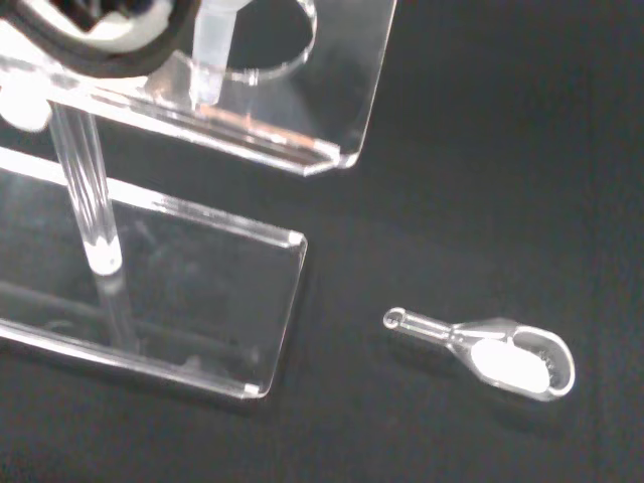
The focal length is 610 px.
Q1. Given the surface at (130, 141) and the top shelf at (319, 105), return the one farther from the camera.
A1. The surface at (130, 141)

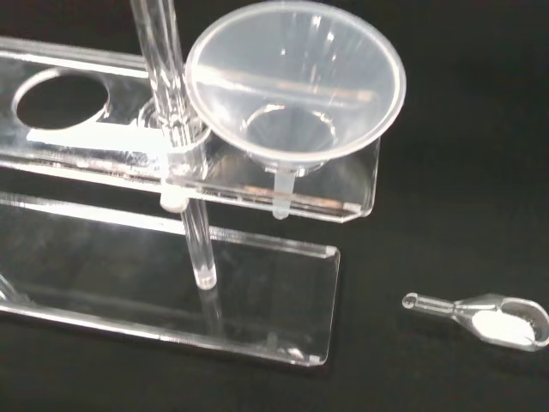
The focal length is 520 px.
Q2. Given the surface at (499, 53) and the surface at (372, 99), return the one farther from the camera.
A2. The surface at (499, 53)

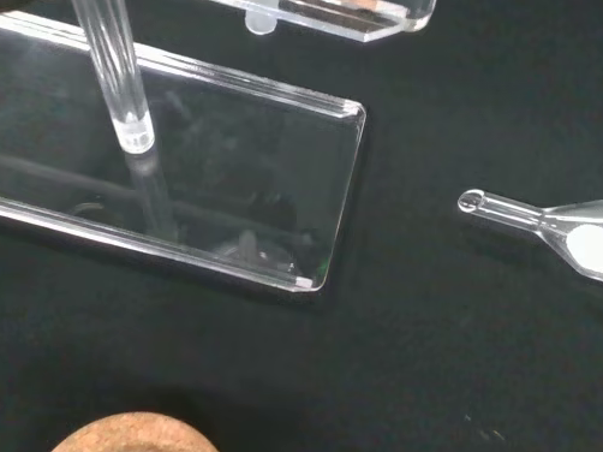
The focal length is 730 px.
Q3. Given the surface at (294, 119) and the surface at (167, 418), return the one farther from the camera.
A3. The surface at (294, 119)

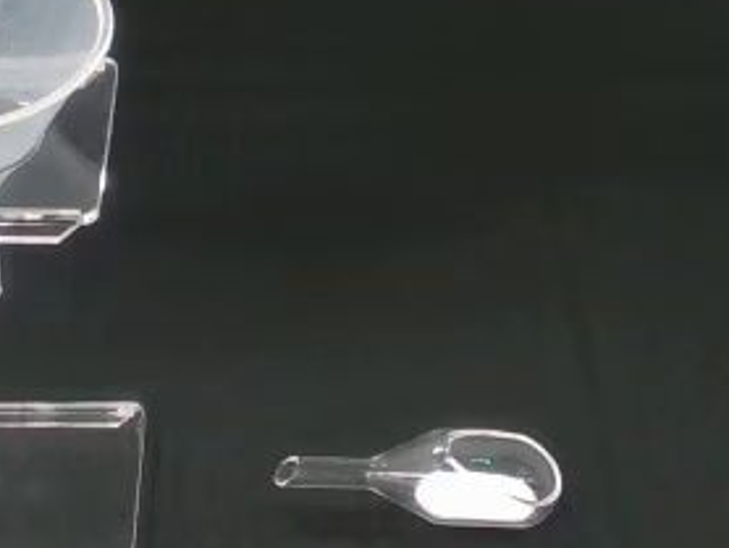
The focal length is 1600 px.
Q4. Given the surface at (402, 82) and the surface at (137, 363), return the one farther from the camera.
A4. The surface at (402, 82)

